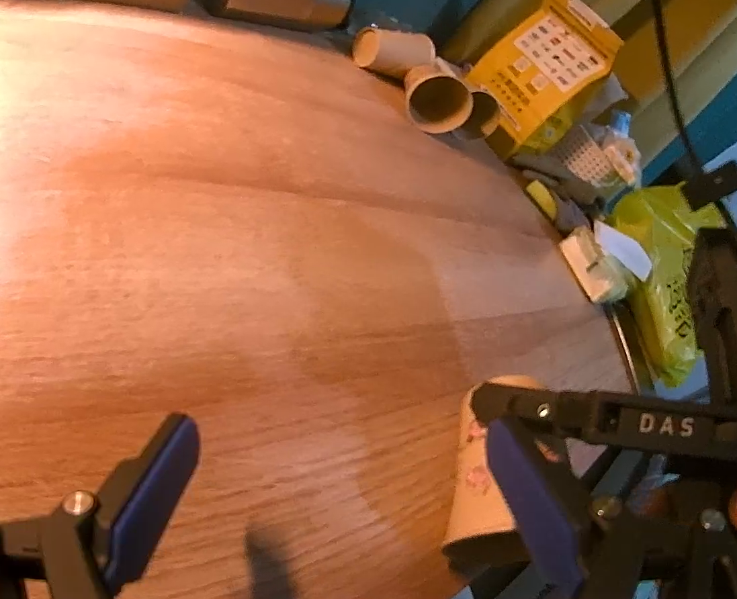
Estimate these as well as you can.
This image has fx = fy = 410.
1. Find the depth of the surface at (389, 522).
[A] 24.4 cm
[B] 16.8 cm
[B]
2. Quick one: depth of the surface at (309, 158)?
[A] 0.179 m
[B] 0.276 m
[B]
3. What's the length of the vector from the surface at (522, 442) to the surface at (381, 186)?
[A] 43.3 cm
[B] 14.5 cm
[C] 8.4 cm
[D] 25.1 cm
[D]
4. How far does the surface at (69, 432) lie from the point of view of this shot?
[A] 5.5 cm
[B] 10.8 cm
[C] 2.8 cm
[B]
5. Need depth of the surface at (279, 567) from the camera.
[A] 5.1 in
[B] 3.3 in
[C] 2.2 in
[A]
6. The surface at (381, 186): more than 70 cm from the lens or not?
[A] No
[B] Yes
[A]
